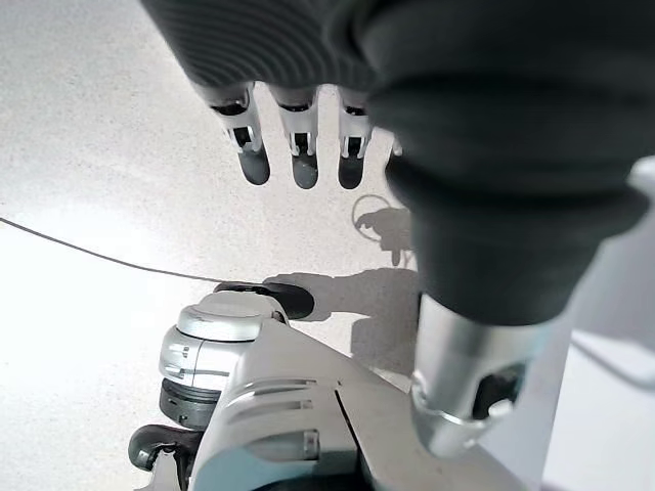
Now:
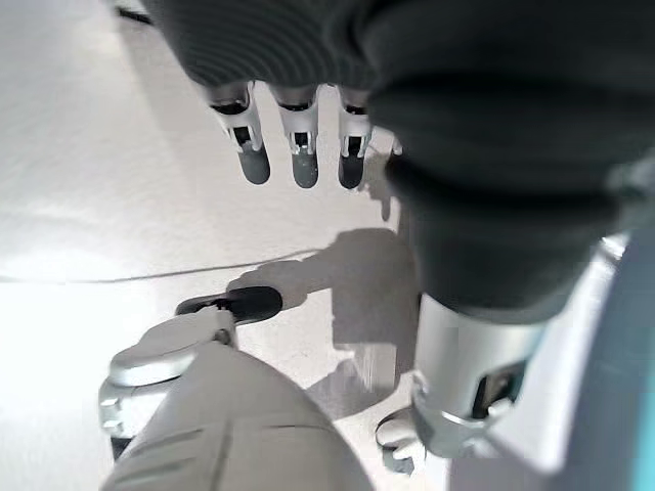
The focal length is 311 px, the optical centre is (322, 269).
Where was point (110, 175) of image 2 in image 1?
[189, 154]
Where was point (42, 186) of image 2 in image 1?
[129, 151]
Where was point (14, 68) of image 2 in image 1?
[133, 46]
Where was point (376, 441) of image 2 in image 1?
hidden
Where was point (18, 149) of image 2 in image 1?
[118, 115]
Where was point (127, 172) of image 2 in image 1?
[205, 155]
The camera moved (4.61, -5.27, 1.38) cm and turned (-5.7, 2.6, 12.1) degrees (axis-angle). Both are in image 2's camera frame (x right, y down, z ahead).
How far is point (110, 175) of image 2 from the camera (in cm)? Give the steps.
Same point in image 1: (189, 154)
Lens distortion: small
With the camera's turn undone = (189, 154) rotated by (5.7, -2.6, -12.1) degrees = (140, 149)
Disparity in x = 140 - 110 = 30 px
Pixels from centre = 140 - 322 = -182 px
Depth = (focal length · move right - pixels from centre · move ahead) / disparity = (311 · 4.61 - (-182) · 1.38) / 30 = (1433.71 - (-251.16)) / 30 = 1684.87 / 30 = 56.2 cm
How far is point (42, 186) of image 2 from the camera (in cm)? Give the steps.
Same point in image 1: (129, 151)
Lens distortion: small
With the camera's turn undone = (129, 151) rotated by (5.7, -2.6, -12.1) degrees = (75, 158)
Disparity in x = 75 - 42 = 33 px
Pixels from centre = 75 - 322 = -247 px
Depth = (focal length · move right - pixels from centre · move ahead) / disparity = (311 · 4.61 - (-247) · 1.38) / 33 = (1433.71 - (-340.86)) / 33 = 1774.57 / 33 = 53.8 cm
